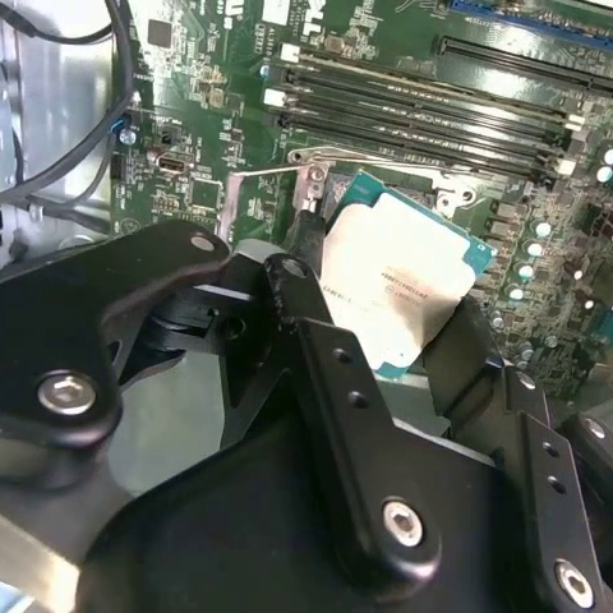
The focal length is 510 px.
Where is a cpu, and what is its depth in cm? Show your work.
Position in the image: (391, 286)
Opposite edges: (324, 243), (449, 318)
Apparent size = √((449 − 324)² + (318 − 243)²) = 146 px
True size ≈ 4.2 cm
Depth = focal length × true size / apparent size = 510 × 4.2 / 146 = 14.7 cm
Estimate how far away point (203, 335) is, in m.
0.105
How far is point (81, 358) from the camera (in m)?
0.066
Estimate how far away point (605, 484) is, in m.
0.101
